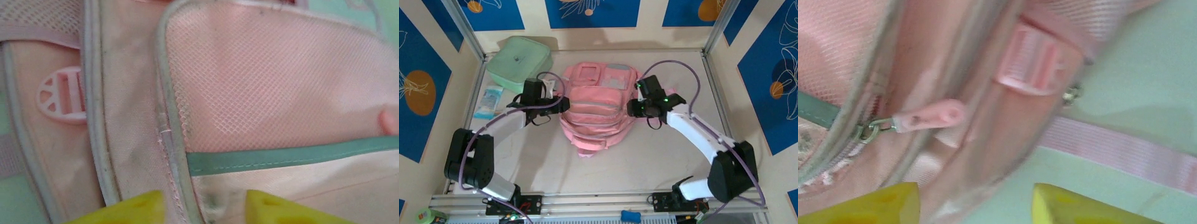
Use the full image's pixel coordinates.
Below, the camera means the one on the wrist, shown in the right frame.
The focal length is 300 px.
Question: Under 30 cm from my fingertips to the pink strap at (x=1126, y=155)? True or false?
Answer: true

